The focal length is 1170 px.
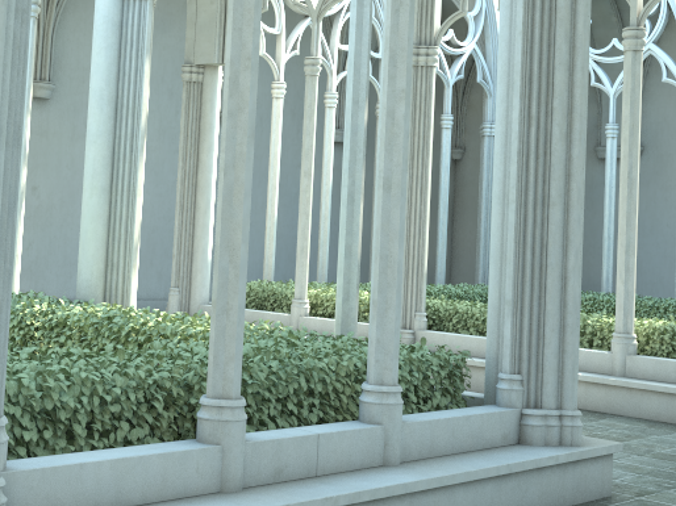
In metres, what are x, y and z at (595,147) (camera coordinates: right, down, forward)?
(5.78, -2.39, 26.75)

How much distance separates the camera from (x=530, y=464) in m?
7.31

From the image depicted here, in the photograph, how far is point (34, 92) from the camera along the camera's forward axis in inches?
770

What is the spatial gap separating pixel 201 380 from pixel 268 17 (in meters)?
18.6

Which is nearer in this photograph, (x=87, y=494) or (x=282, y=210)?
(x=87, y=494)

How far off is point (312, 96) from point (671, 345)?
5664mm

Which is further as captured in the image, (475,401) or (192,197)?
(192,197)

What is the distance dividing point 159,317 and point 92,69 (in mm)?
3019

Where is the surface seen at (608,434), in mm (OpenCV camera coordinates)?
(2429, 1625, 10961)

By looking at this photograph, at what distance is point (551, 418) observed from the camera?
788 cm

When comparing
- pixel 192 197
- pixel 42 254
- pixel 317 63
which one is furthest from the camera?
pixel 42 254

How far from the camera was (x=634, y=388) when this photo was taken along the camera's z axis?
482 inches

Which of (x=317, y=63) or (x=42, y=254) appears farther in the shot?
(x=42, y=254)

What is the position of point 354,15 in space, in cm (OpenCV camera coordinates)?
(13, -187, 911)

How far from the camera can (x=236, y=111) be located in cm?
580

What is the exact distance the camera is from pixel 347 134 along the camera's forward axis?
29.9 ft

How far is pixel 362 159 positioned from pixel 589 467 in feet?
9.26

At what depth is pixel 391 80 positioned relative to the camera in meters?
6.77

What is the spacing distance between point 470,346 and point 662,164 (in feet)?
44.7

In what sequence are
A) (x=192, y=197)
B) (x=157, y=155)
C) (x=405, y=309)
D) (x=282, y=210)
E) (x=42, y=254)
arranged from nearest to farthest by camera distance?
1. (x=405, y=309)
2. (x=192, y=197)
3. (x=42, y=254)
4. (x=157, y=155)
5. (x=282, y=210)

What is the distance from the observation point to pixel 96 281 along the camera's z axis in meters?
10.8

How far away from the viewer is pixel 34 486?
4933 mm

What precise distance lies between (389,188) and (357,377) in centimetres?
165
